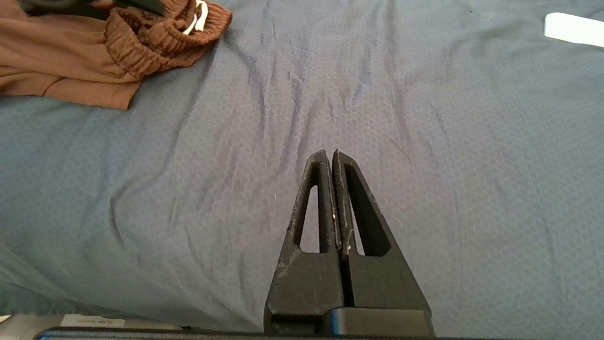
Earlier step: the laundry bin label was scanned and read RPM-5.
From where this photo was taken, how far away is the garment @ (70, 57)?

319mm

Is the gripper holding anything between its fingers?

No, its fingers are empty.

Guess how far pixel (467, 174) is from the lens.

256mm

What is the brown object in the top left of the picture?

It is a piece of clothing with a gathered elastic waistband.

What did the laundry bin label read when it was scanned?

The laundry bin label read RPM-5.

what's the gap in depth from pixel (371, 135) to pixel (206, 34)

72mm

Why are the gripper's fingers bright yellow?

They aren't yellow; they're black.

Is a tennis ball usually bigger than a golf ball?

Yes, a tennis ball is bigger than a golf ball.

